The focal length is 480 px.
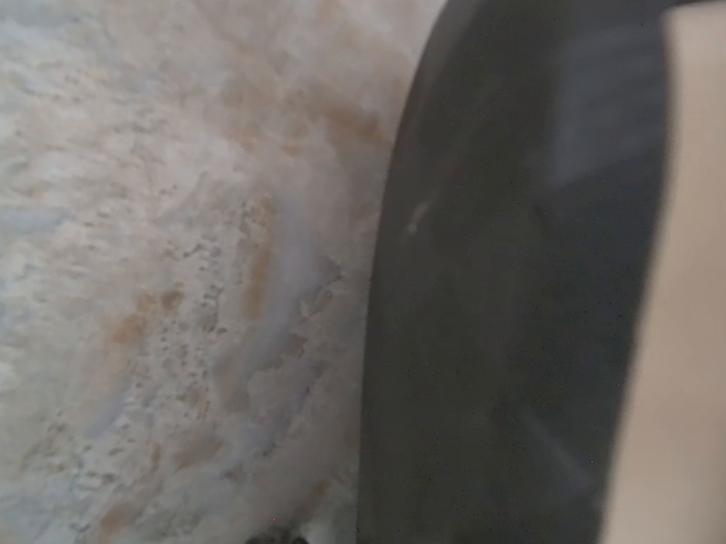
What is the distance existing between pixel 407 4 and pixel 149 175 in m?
0.050

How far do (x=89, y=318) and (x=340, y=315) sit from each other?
4.2cm

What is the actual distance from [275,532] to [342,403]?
0.027m

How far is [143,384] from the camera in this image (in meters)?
0.069

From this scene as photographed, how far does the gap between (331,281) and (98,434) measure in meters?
0.044

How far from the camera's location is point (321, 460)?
92mm

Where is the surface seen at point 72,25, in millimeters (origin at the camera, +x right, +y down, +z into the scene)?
(-37, -29, 56)

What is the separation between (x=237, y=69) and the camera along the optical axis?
0.068 metres

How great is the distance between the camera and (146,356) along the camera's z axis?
0.226 feet

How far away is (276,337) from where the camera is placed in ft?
0.265

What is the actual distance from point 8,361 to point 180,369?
0.024m

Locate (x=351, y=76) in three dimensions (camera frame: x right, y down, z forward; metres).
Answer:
(-0.003, -0.029, 0.079)

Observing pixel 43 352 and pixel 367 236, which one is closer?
pixel 43 352

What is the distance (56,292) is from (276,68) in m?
0.044

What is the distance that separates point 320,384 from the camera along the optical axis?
0.289 ft

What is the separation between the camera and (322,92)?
7.7cm

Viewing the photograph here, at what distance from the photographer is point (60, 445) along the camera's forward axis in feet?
0.210

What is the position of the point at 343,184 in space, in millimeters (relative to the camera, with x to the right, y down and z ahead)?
(-4, -14, 82)

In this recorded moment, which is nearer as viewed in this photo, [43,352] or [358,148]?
[43,352]

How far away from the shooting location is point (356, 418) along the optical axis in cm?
9.5

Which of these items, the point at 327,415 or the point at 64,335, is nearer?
the point at 64,335
